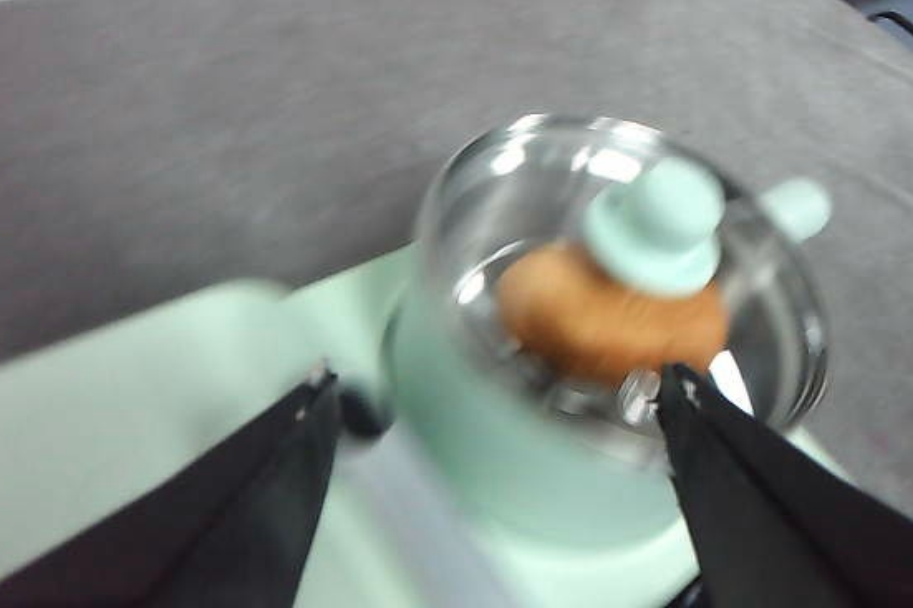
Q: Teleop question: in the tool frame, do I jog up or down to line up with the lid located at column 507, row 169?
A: Move down.
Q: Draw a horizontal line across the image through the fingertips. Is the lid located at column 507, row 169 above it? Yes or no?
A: Yes.
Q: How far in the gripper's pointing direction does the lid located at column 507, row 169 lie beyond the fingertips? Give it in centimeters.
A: About 19.6 cm, forward only.
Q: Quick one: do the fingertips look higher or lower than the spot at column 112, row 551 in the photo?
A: In the photo, the fingertips appear higher than the spot at column 112, row 551.
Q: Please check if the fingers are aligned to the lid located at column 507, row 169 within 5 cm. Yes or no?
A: yes
